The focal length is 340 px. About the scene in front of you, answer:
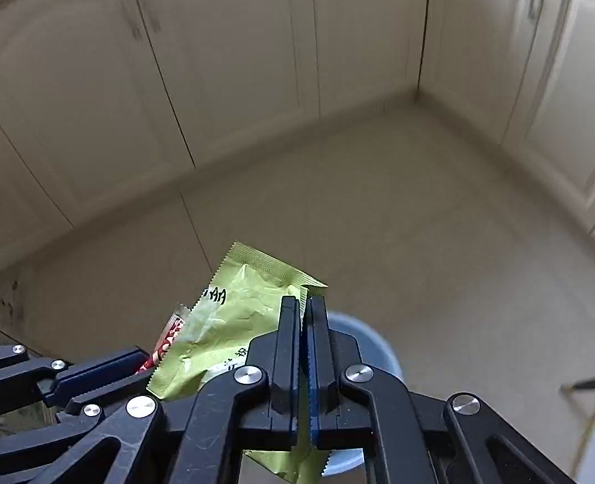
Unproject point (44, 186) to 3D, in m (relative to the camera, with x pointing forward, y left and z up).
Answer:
(0.721, 0.664, 0.133)

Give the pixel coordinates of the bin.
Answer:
(374,343)

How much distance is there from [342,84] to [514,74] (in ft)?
1.737

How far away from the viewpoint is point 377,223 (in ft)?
2.969

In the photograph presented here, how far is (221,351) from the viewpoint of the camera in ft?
0.384

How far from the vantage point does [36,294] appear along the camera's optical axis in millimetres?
822

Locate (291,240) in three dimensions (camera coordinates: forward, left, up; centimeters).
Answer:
(89.7, 1.4, 0.3)

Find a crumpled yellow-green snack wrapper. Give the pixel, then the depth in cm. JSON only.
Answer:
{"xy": [235, 321], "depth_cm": 12.3}

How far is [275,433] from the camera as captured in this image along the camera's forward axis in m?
0.069

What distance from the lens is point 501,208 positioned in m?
0.894

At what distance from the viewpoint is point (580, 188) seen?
70.6 centimetres

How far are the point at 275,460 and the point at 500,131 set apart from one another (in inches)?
43.43

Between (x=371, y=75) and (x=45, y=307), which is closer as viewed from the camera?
(x=45, y=307)

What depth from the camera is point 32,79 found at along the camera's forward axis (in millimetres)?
518

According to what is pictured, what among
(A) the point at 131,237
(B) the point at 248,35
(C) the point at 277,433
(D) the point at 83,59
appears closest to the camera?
(C) the point at 277,433

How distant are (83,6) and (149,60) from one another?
0.211 metres

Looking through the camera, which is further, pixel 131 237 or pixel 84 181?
pixel 131 237

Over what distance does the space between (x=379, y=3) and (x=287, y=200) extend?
648 mm

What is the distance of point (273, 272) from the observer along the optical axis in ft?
0.451
